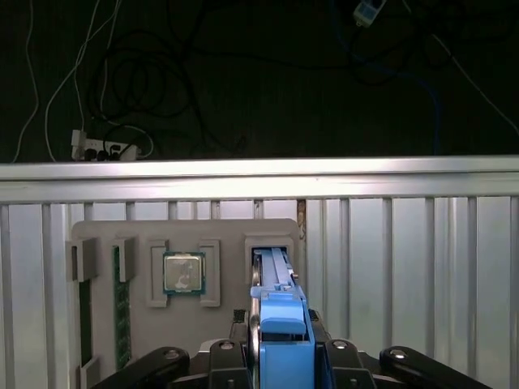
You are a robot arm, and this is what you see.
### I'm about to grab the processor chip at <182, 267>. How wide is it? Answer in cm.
3.4 centimeters

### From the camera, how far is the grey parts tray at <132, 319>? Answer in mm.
291 millimeters or so.

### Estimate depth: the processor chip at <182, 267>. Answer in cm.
Roughly 27.8 centimeters.

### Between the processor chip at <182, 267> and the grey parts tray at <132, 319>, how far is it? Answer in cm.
roughly 7.2 centimeters

